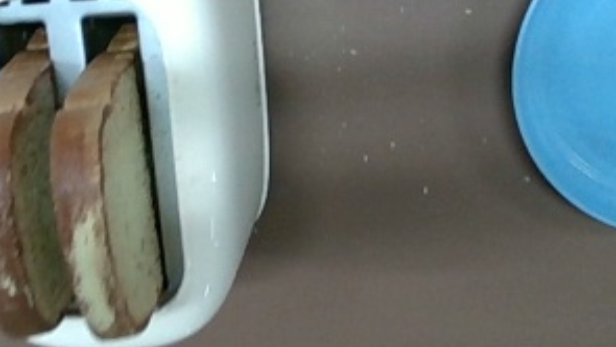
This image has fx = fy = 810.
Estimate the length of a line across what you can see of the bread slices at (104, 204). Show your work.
Real span ≈ 11.0 cm
Endpoints: (88, 66), (121, 338)
Span in the image = √((121 − 88)² + (338 − 66)²) = 274 px
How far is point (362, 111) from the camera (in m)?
0.506
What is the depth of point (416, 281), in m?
0.524
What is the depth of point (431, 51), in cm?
49.3
